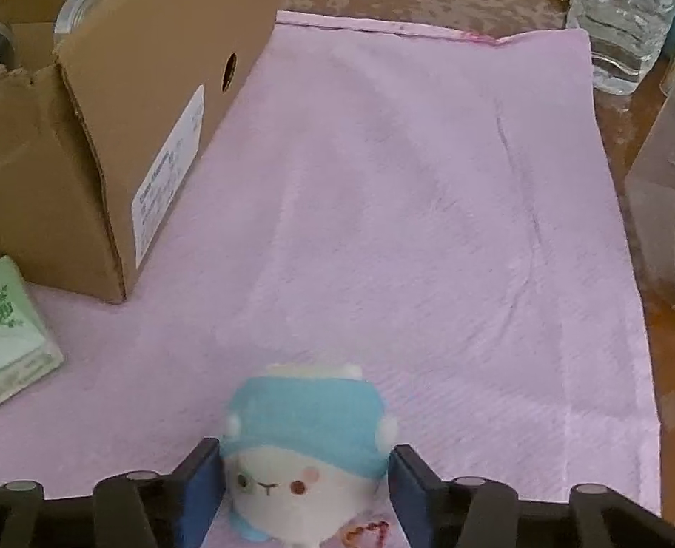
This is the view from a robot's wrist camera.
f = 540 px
Operator: The point at 503,165: less than 24 in from camera?
A. Yes
B. No
Robot: A
Operator: Taking the point at 456,494 as the closer one, how much farther is the point at 124,441?
A. 4.3 in
B. 7.1 in
C. 2.7 in
D. 11.5 in
Robot: C
Operator: Tell me how far into the scene the point at 267,112 sits, measured from the camera.
A. 42.7 in
B. 10.8 in
C. 21.4 in
Robot: B
Operator: Say whether the point at 392,350 sits closer to the lens than the point at 232,41 does.
A. No
B. Yes
Robot: B
Operator: Kindly provide the distance between the point at 392,350 and the point at 456,494.
A. 3.9 in
B. 2.2 in
C. 1.3 in
D. 0.7 in
Robot: A
Operator: Camera-to-point at 460,190 range?
A. 3.2 in
B. 5.6 in
C. 9.8 in
Robot: C
Operator: What is the Euclidean distance between the point at 124,441 and the point at 503,165?
A. 4.0 in
B. 8.4 in
Robot: B
